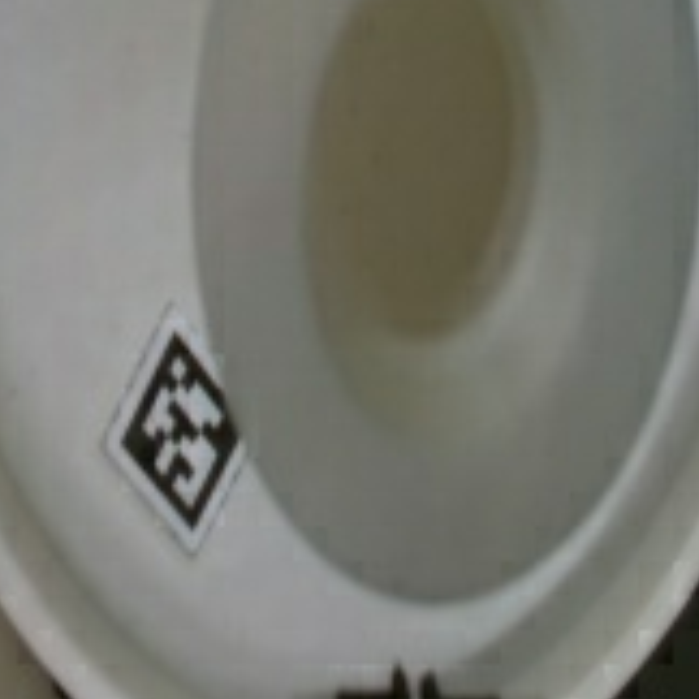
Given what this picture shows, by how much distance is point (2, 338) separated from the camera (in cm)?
16.7

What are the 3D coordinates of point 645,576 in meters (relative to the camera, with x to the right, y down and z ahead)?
(0.079, 0.034, 0.180)

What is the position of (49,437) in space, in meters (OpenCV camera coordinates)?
(-0.075, 0.012, 0.172)

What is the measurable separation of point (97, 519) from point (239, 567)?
0.037 meters

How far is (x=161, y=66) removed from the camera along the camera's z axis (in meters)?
0.159

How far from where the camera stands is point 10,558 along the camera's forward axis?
16.8 centimetres

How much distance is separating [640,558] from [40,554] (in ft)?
0.512

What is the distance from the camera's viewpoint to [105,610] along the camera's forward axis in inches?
7.10

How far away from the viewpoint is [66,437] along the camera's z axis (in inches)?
6.80

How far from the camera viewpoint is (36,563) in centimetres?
17.3

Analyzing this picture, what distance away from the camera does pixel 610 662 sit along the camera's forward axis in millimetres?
180

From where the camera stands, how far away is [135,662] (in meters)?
0.181

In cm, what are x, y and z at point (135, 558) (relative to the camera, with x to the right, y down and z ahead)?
(-5.6, 3.1, 18.0)

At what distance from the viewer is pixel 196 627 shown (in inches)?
7.22
